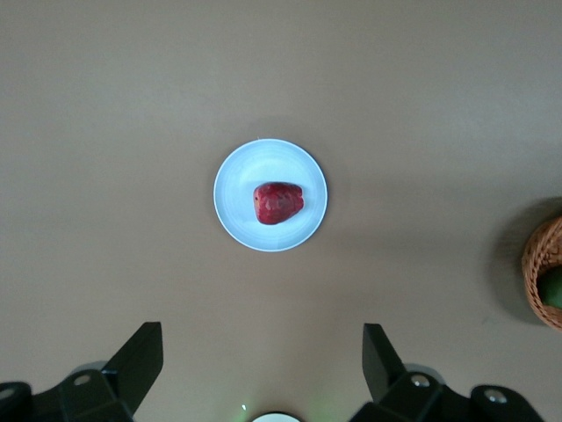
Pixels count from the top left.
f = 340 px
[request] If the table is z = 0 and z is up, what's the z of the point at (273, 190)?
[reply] 6.5 centimetres
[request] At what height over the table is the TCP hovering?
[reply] 46.5 centimetres
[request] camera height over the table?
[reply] 61.2 centimetres
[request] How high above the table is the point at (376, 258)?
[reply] 0.0 centimetres
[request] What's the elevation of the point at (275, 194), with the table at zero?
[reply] 7.1 centimetres
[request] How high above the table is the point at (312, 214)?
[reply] 1.6 centimetres
